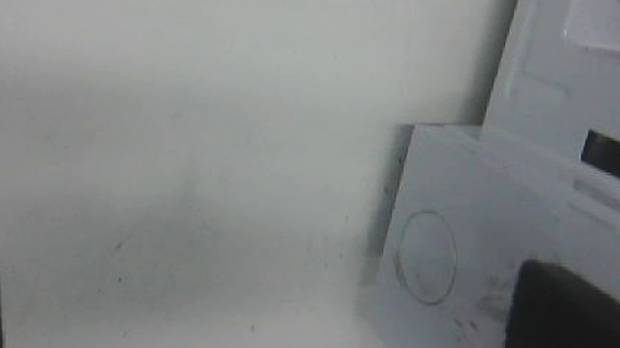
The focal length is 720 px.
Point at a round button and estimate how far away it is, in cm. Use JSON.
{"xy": [424, 260], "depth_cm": 28.8}
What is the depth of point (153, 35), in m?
0.270
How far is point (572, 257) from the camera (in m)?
0.223
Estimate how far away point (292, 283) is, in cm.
32.7
